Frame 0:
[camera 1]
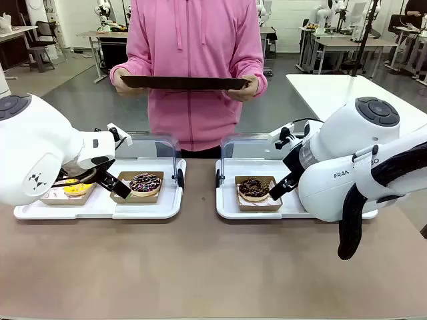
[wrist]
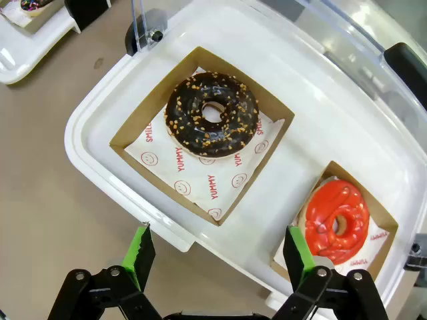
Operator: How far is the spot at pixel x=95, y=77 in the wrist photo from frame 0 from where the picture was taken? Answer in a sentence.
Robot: The camera is 25.6 cm from the spot at pixel x=95, y=77 in the wrist photo from frame 0.
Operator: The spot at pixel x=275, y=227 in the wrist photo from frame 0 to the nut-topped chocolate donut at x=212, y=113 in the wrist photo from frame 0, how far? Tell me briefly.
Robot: Looks like 14.0 cm.
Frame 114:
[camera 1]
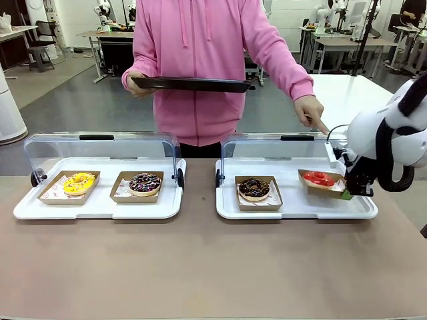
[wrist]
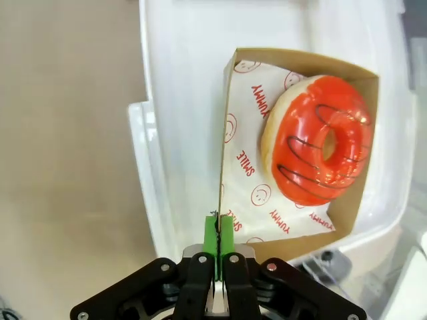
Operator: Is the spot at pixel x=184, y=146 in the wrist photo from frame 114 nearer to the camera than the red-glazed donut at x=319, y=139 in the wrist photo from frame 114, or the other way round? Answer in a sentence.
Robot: The red-glazed donut at x=319, y=139 in the wrist photo from frame 114 sits closer.
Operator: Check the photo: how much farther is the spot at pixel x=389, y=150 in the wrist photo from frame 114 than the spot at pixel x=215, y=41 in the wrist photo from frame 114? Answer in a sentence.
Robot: The spot at pixel x=389, y=150 in the wrist photo from frame 114 sits 6.3 cm further back.
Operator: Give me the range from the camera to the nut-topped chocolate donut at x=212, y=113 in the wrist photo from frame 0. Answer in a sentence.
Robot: The nut-topped chocolate donut at x=212, y=113 in the wrist photo from frame 0 sits about 25.5 cm away.
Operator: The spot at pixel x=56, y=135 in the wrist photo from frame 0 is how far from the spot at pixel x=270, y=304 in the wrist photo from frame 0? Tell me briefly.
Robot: 30.2 cm or so.
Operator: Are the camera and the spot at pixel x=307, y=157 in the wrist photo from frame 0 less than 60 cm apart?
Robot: Yes.
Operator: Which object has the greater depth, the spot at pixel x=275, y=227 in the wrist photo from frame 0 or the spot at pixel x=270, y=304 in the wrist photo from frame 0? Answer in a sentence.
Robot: The spot at pixel x=275, y=227 in the wrist photo from frame 0 is more distant.
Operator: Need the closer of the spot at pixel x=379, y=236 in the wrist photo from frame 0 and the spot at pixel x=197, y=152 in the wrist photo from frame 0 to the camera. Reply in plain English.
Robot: The spot at pixel x=197, y=152 in the wrist photo from frame 0, I think.
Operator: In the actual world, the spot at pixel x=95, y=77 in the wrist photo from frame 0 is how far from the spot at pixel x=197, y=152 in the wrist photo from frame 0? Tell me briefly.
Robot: roughly 16.4 cm
